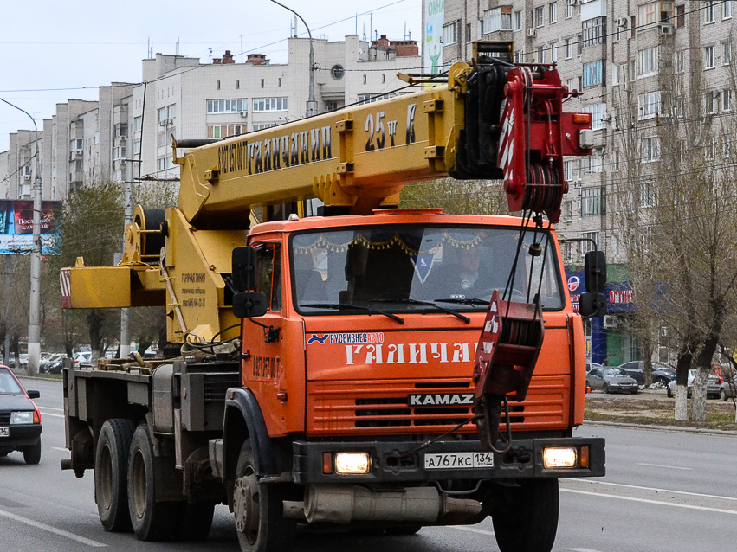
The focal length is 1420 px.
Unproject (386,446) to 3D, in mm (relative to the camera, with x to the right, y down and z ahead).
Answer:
(116, 1085, 9069)

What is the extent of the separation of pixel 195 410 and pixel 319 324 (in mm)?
1738

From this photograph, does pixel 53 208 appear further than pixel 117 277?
Yes

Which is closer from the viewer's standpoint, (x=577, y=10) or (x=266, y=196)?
(x=266, y=196)

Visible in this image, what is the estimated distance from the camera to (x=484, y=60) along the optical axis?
9.14m

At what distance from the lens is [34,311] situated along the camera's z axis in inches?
2414

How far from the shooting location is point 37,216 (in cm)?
5920

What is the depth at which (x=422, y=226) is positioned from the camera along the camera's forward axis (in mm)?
9781

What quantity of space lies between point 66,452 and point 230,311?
12171 millimetres

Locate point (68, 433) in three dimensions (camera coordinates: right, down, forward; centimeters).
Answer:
(-304, 159, 1443)

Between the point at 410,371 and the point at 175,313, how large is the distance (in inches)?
169

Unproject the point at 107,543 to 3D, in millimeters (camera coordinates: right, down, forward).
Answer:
(-2161, 2222, 11792)

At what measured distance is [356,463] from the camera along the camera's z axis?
358 inches

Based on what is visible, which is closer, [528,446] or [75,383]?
[528,446]

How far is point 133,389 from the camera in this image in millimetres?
12379

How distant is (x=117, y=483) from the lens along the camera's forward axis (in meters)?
12.5

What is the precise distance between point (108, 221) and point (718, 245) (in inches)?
1523

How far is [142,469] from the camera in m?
12.1

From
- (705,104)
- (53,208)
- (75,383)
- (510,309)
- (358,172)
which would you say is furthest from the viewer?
(53,208)

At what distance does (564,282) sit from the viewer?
32.6ft

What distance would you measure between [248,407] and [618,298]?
54688mm

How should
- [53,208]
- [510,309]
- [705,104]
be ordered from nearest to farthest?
[510,309] < [705,104] < [53,208]

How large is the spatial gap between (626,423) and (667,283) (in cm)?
429
